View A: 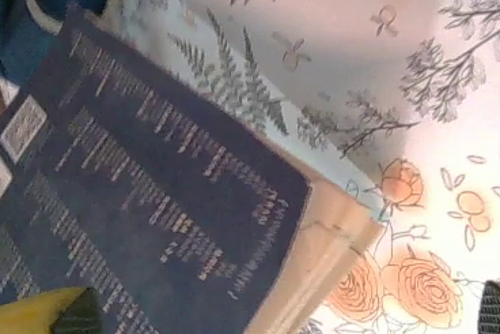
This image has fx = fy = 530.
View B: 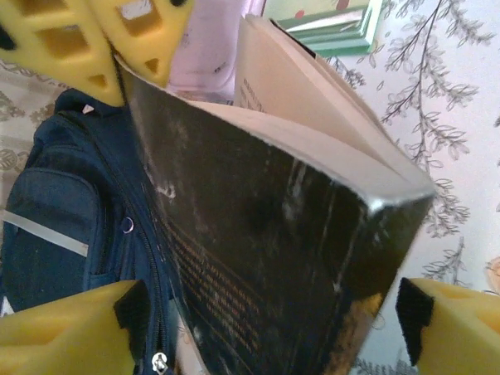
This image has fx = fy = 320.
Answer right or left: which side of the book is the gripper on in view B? left
